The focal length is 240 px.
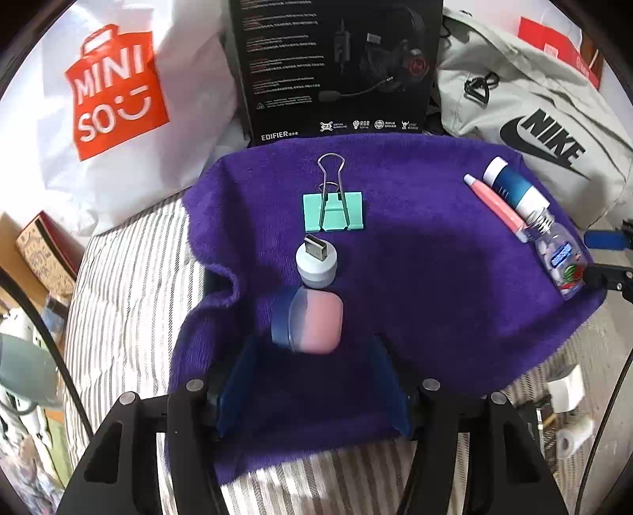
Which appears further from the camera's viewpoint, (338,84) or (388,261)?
(338,84)

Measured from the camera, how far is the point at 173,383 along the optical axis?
8.7 centimetres

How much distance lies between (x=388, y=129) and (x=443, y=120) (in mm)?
89

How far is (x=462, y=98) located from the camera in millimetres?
191

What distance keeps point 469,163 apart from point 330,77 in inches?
6.60

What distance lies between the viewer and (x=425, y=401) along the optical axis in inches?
2.72

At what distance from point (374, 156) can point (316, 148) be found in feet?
0.172

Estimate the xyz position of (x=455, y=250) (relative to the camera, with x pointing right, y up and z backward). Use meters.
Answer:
(0.107, 0.018, -0.160)

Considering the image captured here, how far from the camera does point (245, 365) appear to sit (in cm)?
9.9

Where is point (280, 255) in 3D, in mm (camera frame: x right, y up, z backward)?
(-22, 13, -162)

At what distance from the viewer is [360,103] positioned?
209 millimetres

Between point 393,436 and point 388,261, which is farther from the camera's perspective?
point 388,261

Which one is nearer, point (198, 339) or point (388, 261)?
point (198, 339)

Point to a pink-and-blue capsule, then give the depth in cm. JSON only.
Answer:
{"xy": [312, 325], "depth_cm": 12.0}

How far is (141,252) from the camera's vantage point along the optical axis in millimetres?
180

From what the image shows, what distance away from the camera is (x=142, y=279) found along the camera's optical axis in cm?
16.7

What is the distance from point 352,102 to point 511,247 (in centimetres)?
21.1

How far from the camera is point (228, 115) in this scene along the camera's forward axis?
18.7 cm
